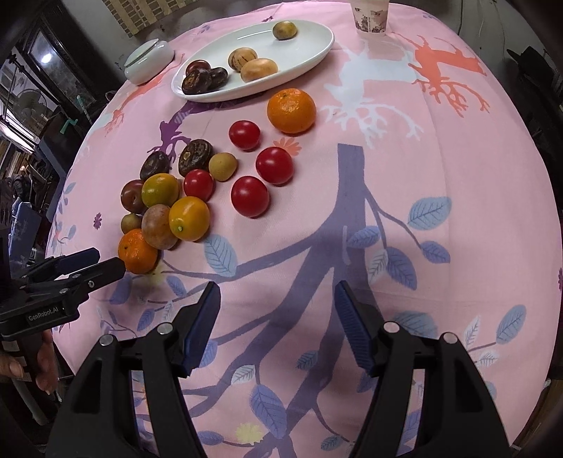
Is the width of the tan round fruit at (223, 164) smaller than 2in? Return JSON.
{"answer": true}
Which direction on screen, down or up, brings the white plate at (298, 54) to the tan round fruit at (223, 164)? Return JSON.
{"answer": "down"}
